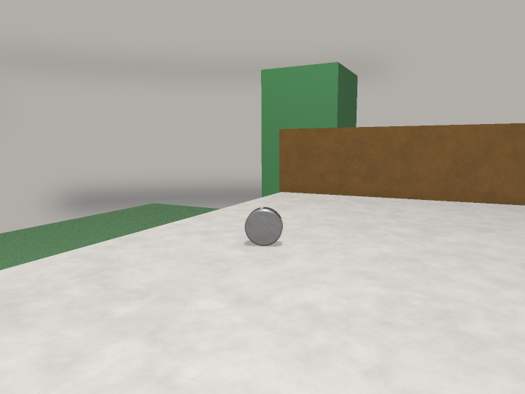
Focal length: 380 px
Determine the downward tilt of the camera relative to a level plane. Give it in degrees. 8°
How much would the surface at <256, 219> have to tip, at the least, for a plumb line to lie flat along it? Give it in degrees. 0°
